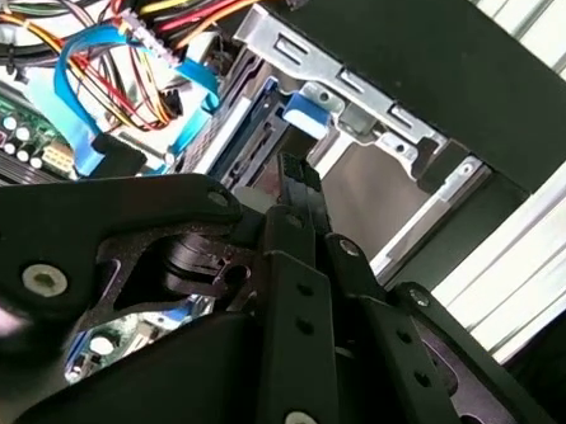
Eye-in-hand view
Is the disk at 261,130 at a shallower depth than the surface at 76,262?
no

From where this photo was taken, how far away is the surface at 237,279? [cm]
12cm

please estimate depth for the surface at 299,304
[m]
0.09m

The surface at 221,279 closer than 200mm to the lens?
yes

